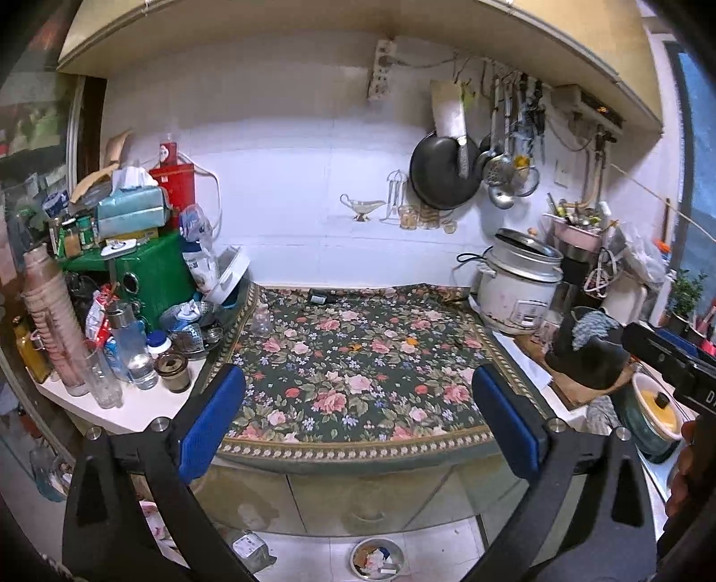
Estimate, in the real 3D scene, the distance from the point at (296, 412) to the point at (149, 164). Use centimeters.
83.9cm

Tell me how far into the scene the point at (296, 412) sits, measured from the camera. Use centimeters.
45.5cm

Can you tell how far the point at (352, 183) is from the camera, in centimeters?
73.1cm

